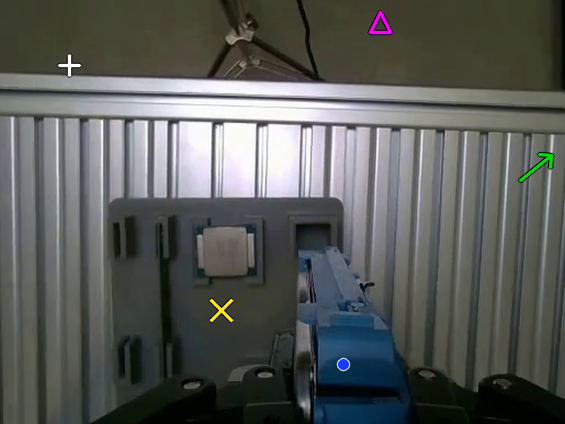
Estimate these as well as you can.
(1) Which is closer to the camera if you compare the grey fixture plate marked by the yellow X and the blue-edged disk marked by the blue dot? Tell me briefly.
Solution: Closer: the blue-edged disk
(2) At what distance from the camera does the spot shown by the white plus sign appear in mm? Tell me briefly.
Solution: 1140 millimeters.
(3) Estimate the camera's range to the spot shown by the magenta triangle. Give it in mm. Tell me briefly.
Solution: Somewhere near 1118 millimeters.
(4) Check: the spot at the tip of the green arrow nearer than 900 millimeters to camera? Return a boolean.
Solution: True
